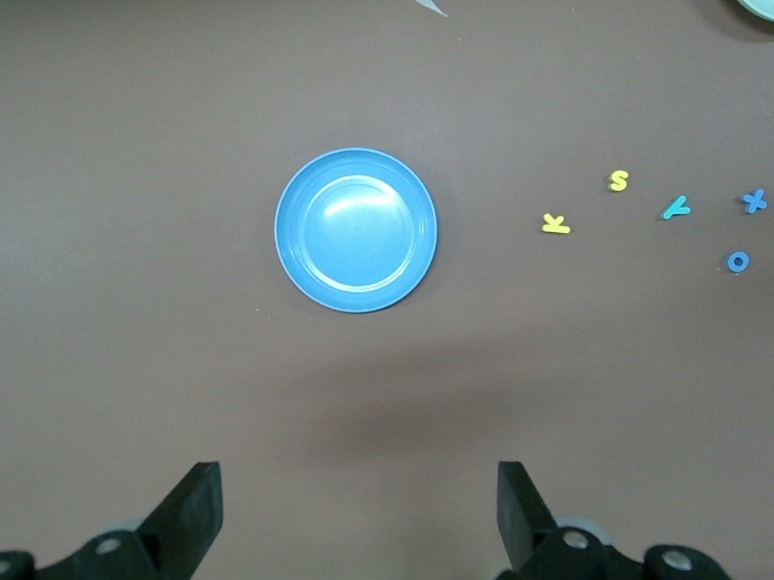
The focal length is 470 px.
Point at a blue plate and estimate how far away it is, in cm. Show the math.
Location: (356, 226)
Edge pixels: (356, 149), (356, 312)
Size in pixels = 312 − 149 = 163 px
Actual size ≈ 19.8 cm
Distance from the camera = focal length × actual size / size in pixels = 470 × 19.8 / 163 = 57.1 cm
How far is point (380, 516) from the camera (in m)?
0.635
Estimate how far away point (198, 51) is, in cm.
57.0
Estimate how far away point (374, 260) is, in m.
0.586
